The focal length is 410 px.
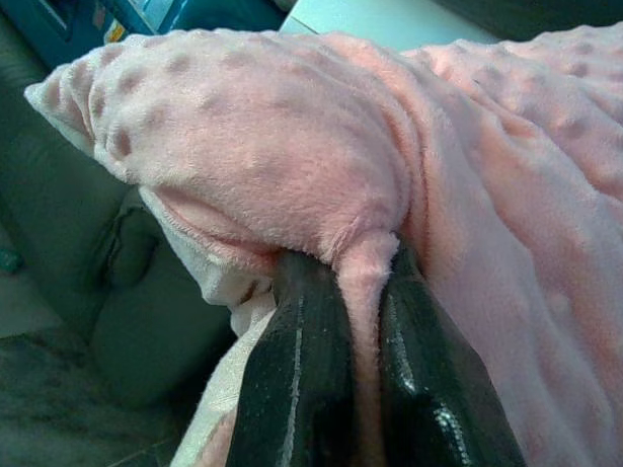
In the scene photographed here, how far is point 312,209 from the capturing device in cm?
8.2

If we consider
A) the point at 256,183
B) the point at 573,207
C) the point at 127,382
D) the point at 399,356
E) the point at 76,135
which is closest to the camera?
the point at 399,356

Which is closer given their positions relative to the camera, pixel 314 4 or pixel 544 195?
pixel 544 195

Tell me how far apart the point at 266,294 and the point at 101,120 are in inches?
3.06

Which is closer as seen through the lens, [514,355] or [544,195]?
[514,355]

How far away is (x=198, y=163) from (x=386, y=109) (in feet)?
0.17

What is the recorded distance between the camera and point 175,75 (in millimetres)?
112

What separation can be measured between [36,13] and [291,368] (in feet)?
2.58

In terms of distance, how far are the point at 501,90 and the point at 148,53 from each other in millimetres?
128

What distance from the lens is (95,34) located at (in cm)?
55.6

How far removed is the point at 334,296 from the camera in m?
0.07

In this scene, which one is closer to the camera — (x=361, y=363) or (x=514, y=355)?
(x=361, y=363)

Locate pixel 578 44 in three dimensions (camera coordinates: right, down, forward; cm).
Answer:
(12.0, -8.5, 18.2)

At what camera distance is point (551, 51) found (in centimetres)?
18.6

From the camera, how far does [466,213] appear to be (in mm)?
103

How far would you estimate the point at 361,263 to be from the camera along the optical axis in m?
0.07

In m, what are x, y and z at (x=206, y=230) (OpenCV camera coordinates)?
(-0.026, -0.001, 0.102)

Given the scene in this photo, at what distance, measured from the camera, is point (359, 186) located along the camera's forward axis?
0.08 m

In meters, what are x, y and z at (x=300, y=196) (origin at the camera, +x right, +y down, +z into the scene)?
(-0.002, -0.007, 0.083)

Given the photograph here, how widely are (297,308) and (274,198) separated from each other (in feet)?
0.09

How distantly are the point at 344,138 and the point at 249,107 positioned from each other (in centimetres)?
2.4

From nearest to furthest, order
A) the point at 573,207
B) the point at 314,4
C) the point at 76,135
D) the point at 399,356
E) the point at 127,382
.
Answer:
the point at 399,356 → the point at 573,207 → the point at 76,135 → the point at 314,4 → the point at 127,382

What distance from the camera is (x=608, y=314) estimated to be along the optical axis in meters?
0.11
